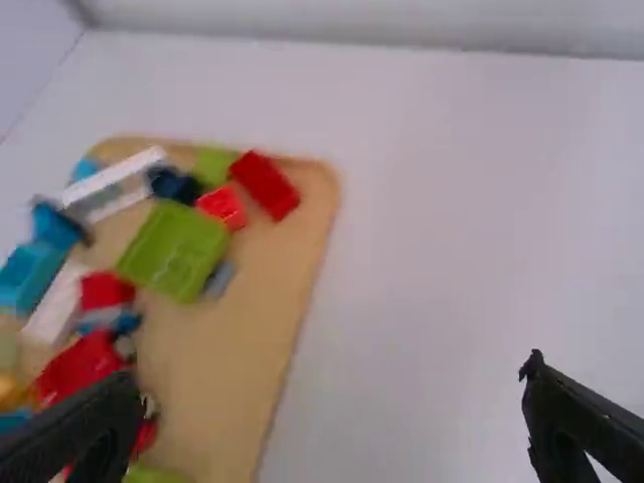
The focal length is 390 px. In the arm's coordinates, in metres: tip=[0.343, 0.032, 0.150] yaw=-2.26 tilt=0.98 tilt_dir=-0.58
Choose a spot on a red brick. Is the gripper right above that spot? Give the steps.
Red brick: pixel (267, 185)
Where the gripper would land: (377, 438)
Offset right in the picture ≈ -0.078 m
Offset up in the picture ≈ 0.189 m
Picture right, in the arm's axes = (cos(yaw), sin(yaw)) = (cos(-2.26), sin(-2.26)) = (-0.636, -0.772)
Picture up, in the arm's axes = (-sin(yaw), cos(yaw)) = (0.772, -0.636)
Move = offset right × picture right + offset up × picture up = -0.078 × (-0.636, -0.772) + 0.189 × (0.772, -0.636) = (0.196, -0.060) m
Target = tip + move = (0.343, 0.032) + (0.196, -0.060) = (0.539, -0.028) m
Length of the move = √(0.196² + (-0.060)²) = 0.205 m
Lined up (within 0.02 m)? 0.205 ≥ 0.02, so no
